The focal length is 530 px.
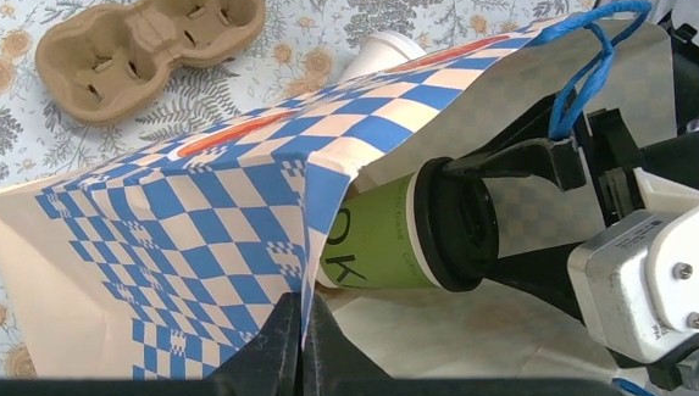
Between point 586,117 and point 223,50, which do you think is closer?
point 586,117

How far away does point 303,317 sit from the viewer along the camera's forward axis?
122 millimetres

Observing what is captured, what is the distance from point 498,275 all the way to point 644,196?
13.6 centimetres

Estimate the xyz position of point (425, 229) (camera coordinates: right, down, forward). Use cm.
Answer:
(4.5, 2.0, 32.1)

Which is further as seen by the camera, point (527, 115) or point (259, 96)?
point (259, 96)

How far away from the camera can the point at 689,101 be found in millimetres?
462

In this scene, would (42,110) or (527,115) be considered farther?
(42,110)

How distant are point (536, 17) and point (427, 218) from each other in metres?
0.401

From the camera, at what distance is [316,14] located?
0.580 meters

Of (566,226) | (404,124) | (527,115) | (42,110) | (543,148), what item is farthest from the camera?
(42,110)

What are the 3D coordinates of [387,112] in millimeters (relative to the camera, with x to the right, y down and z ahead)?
(10, -23, 147)

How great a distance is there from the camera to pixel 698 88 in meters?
0.455

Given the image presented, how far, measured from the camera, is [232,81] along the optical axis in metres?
0.544

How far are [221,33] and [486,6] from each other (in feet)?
0.997

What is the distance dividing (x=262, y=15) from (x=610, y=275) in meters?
0.417

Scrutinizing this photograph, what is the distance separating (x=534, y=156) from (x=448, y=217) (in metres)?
0.081

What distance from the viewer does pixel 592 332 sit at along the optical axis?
20.2 centimetres

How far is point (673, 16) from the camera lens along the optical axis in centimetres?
45.1

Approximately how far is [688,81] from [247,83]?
396 millimetres

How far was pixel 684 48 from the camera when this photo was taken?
44.7 cm

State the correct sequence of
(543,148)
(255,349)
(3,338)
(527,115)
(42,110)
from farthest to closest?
(42,110) > (3,338) > (527,115) > (543,148) > (255,349)

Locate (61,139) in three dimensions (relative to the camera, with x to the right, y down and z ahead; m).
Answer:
(-0.284, -0.058, 0.500)

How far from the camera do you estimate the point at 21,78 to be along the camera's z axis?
51.1 centimetres
